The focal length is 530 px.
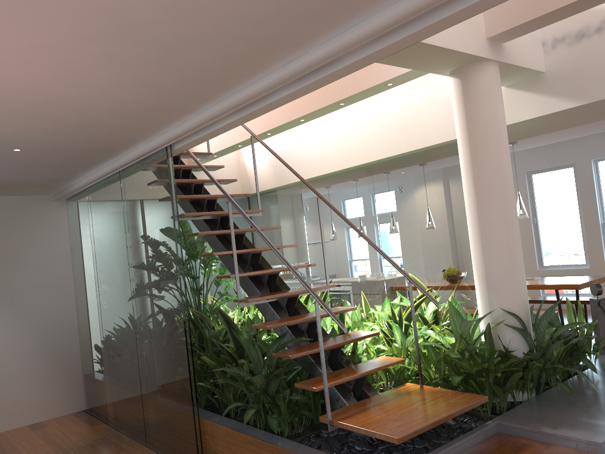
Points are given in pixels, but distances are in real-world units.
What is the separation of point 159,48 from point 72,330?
14.7 feet

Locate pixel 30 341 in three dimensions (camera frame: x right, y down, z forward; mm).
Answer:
(-2809, 1177, 5484)

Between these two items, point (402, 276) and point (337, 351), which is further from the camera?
point (402, 276)

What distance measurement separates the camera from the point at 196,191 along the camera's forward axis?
4835 millimetres

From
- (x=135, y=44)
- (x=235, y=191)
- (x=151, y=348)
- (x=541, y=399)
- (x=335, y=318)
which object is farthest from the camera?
(x=235, y=191)

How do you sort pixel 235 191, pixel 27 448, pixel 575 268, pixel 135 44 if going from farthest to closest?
pixel 575 268
pixel 235 191
pixel 27 448
pixel 135 44

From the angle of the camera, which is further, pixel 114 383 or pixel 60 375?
pixel 60 375

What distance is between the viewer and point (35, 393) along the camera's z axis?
5470mm

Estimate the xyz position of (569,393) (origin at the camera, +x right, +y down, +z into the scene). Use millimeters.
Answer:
(1598, 993, 3172)

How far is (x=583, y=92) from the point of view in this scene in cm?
375

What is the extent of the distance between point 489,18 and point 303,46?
176 centimetres

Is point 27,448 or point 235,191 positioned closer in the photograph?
point 27,448

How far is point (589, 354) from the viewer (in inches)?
153

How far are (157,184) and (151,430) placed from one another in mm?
1989

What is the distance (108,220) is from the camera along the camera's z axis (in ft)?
15.4

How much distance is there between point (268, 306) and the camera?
374 cm

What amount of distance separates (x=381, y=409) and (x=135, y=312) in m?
2.29

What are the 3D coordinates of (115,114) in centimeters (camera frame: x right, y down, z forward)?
(-105, -64, 299)

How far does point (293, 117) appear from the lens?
16.7 ft

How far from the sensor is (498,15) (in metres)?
3.39

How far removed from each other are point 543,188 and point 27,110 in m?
8.24

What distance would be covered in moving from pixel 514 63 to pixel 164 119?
94.1 inches

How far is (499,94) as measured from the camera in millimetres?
3540
